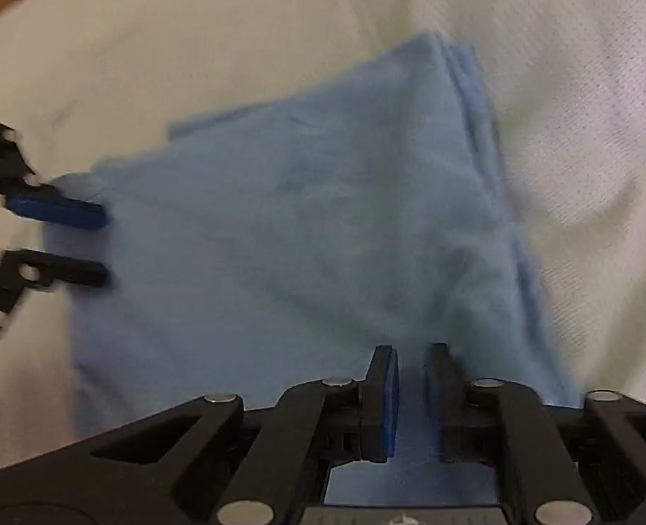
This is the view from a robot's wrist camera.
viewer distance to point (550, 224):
22.4 cm
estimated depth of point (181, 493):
6.7 cm
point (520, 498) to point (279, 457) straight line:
3.3 cm
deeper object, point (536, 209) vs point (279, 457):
point (536, 209)
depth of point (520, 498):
6.0 cm
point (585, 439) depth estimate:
7.9 cm
